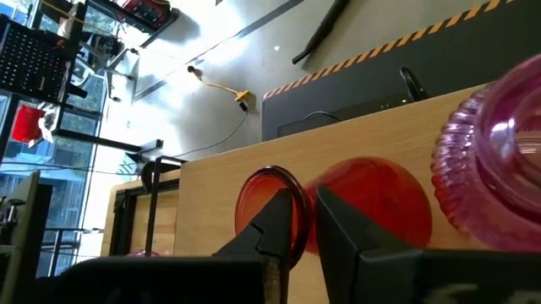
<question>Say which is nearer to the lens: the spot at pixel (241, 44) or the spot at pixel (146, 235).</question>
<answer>The spot at pixel (146, 235).</answer>
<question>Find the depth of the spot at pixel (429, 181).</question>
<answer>0.17 metres.</answer>
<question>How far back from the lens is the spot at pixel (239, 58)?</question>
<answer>2.04 metres.</answer>
